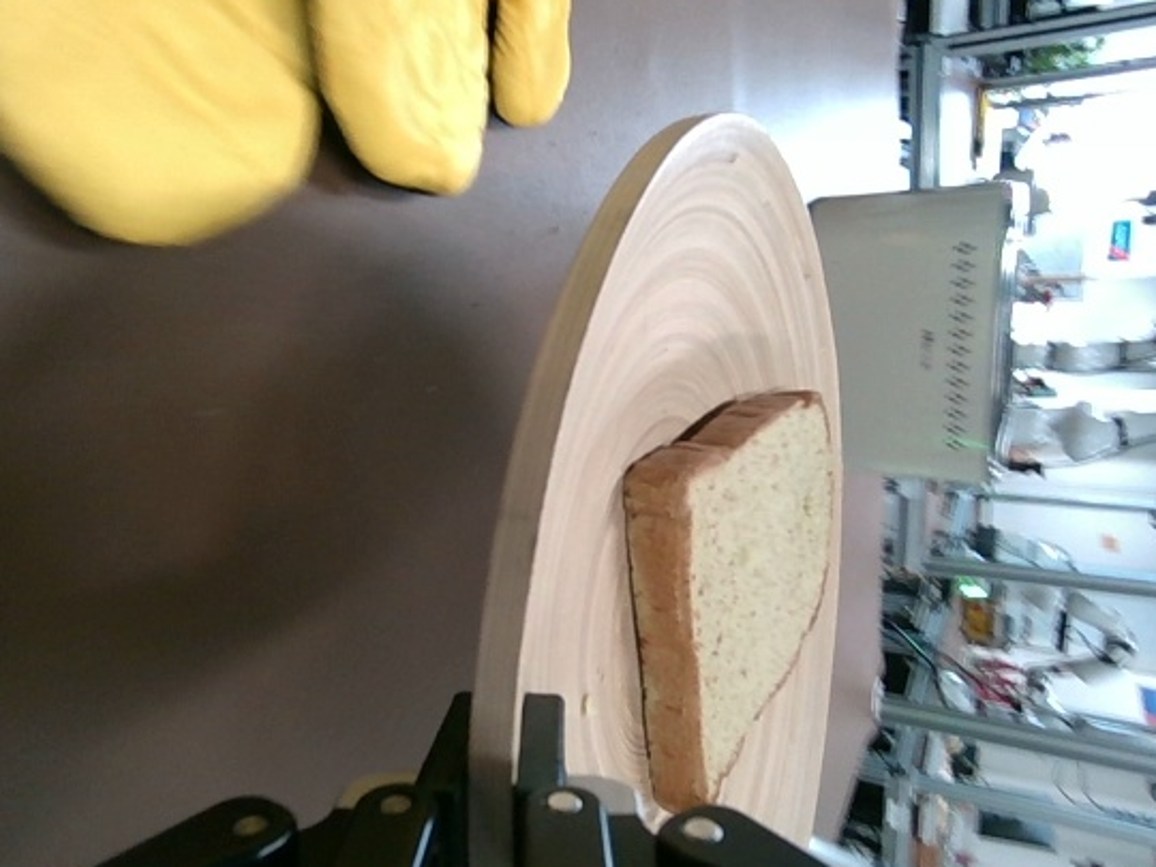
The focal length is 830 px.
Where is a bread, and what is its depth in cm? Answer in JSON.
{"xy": [741, 581], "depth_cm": 24.7}
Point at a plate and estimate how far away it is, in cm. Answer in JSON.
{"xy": [664, 324], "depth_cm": 22.3}
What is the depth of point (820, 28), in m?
0.803
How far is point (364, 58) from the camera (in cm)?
23.3
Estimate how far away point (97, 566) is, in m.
0.199
